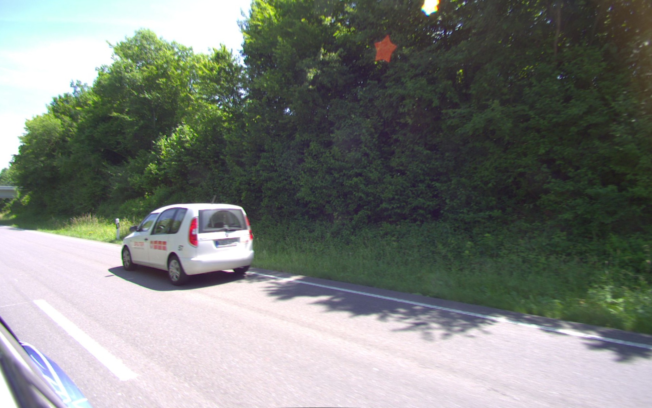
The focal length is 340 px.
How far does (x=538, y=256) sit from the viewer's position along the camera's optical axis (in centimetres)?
730

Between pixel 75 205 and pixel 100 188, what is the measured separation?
3748 millimetres

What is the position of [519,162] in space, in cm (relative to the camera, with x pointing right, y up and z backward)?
(508, 101, -870)

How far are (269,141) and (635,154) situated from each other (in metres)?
12.2

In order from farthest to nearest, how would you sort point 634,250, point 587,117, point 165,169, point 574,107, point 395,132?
point 165,169 → point 395,132 → point 574,107 → point 587,117 → point 634,250

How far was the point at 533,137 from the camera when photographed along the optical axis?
333 inches

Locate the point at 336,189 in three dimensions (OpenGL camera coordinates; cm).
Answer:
(59, 49, -1277)

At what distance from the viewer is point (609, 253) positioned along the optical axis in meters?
7.12

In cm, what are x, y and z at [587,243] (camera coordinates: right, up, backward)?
(603, -89, -766)

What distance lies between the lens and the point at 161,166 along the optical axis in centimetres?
2530

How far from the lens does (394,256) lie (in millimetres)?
9359

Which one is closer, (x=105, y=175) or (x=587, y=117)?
(x=587, y=117)

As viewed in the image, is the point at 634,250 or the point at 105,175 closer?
the point at 634,250

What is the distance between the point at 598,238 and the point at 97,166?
39.3m

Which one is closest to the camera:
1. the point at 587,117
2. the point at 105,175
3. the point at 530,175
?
the point at 587,117

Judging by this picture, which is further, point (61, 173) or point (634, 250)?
point (61, 173)

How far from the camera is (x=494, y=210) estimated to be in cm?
938

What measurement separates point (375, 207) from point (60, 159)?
127ft

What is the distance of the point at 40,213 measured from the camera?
49460 millimetres

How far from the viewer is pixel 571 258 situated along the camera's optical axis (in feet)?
24.6

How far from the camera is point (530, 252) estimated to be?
7.83 meters

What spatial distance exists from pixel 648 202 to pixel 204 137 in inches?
767

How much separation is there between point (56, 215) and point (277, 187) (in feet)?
127
